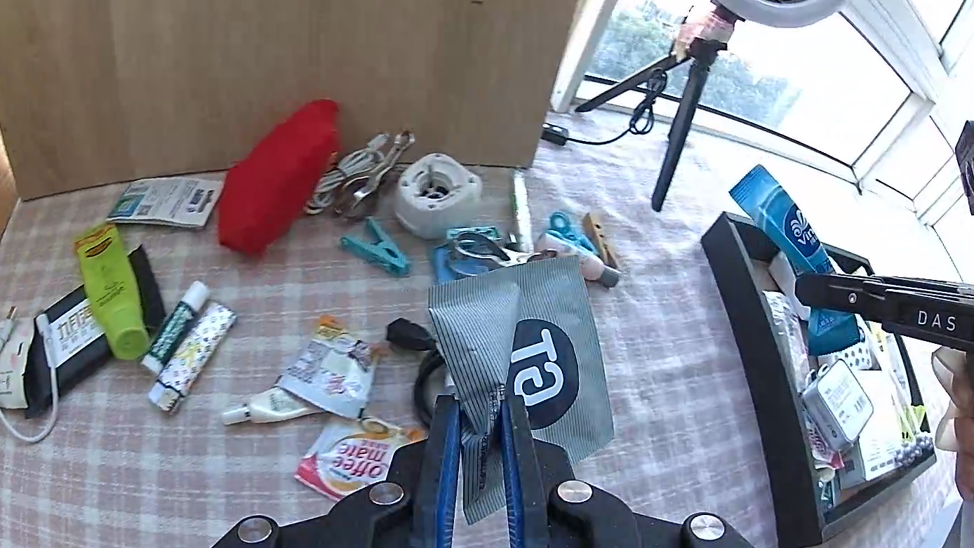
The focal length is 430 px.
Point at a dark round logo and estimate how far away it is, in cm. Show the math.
Position in the image: (544, 363)
Opposite edges: (543, 321), (543, 428)
Size in pixels = 428 - 321 = 107 px
Physical size ≈ 3.6 cm
Depth = focal length * physical size / size in pixels = 430 * 3.6 / 107 = 14.5 cm
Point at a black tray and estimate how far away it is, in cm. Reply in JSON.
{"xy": [732, 242], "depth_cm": 36.4}
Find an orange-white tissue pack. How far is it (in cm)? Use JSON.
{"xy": [349, 457], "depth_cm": 22.5}
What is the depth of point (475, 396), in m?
0.121
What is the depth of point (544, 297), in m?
0.148
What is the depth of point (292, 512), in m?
0.203
